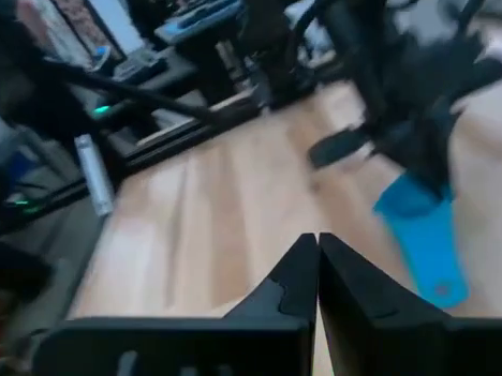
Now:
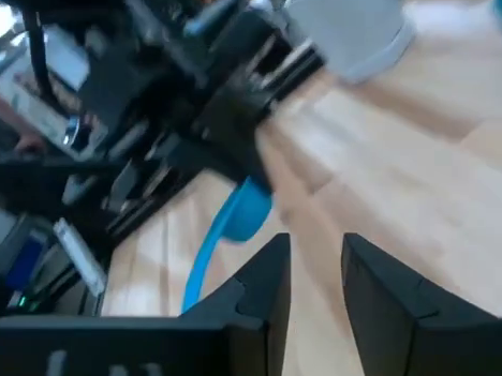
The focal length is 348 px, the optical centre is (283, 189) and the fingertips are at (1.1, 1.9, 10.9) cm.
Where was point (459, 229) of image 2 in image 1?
[491, 238]
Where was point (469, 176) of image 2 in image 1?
out of view
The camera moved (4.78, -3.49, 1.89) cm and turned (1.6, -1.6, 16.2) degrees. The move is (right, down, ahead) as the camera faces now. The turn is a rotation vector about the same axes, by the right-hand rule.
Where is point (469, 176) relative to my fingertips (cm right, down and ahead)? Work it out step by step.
In image 1: out of view, so can't triangulate
Estimated depth ≈ 28.6 cm
Right of the camera = (x - centre x) × depth / focal length = (469 - 283) × 28.6 / 348 = 15.3 cm
Down from the camera = (y - centre y) × depth / focal length = (176 - 189) × 28.6 / 348 = -1.1 cm
Offset = (right, down, depth) - fingertips = (15.3, -1.1, 28.6) - (1.1, 1.9, 10.9) = (14.2, -3.0, 17.7) cm
Between the fingers? no
